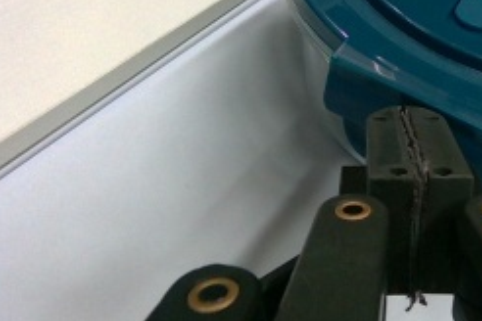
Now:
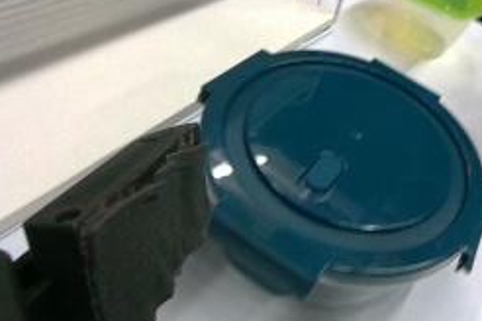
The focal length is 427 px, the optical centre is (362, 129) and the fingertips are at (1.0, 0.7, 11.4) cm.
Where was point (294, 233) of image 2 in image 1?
[470, 87]
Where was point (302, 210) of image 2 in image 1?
[467, 56]
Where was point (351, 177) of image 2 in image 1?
out of view
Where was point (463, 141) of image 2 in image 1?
out of view
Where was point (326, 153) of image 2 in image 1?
out of view
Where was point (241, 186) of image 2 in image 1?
[371, 29]
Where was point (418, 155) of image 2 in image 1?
out of view
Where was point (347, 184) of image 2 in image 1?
out of view
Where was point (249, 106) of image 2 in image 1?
out of view
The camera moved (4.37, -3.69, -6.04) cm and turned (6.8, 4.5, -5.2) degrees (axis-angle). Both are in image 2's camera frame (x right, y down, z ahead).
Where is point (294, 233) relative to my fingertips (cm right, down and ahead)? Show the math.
In image 1: (470, 87)
Lens distortion: small
Corrected for the turn = (470, 87) rotated by (-6.8, -4.5, 5.2) degrees = (436, 146)
Shift in x = 436 − 294 = 142 px
Pixels from centre = 436 − 362 = 74 px
Depth = (focal length × move right − pixels from centre × move ahead) / shift = (427 × 4.37 − 74 × (-6.04)) / 142 = (1865.99 − (-446.96)) / 142 = 2312.95 / 142 = 16.3 cm
Right of the camera = (x − centre x) × depth / focal length = (294 − 362) × 16.3 / 427 = -2.6 cm
Down from the camera = (y − centre y) × depth / focal length = (233 − 129) × 16.3 / 427 = 4.0 cm
From the fingertips = (right, down, depth) − fingertips = (-2.6, 4.0, 16.3) − (1.0, 0.7, 11.4) = (-3.6, 3.3, 4.9) cm
Between the fingers? no
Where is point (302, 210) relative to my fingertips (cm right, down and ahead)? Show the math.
In image 1: (467, 56)
Lens distortion: small
Corrected for the turn = (467, 56) rotated by (-6.8, -4.5, 5.2) degrees = (435, 116)
Shift in x = 435 − 302 = 133 px
Pixels from centre = 435 − 362 = 73 px
Depth = (focal length × move right − pixels from centre × move ahead) / shift = (427 × 4.37 − 73 × (-6.04)) / 133 = (1865.99 − (-440.92)) / 133 = 2306.91 / 133 = 17.3 cm
Right of the camera = (x − centre x) × depth / focal length = (302 − 362) × 17.3 / 427 = -2.4 cm
Down from the camera = (y − centre y) × depth / focal length = (210 − 129) × 17.3 / 427 = 3.3 cm
From the fingertips = (right, down, depth) − fingertips = (-2.4, 3.3, 17.3) − (1.0, 0.7, 11.4) = (-3.4, 2.6, 5.9) cm
Between the fingers? no
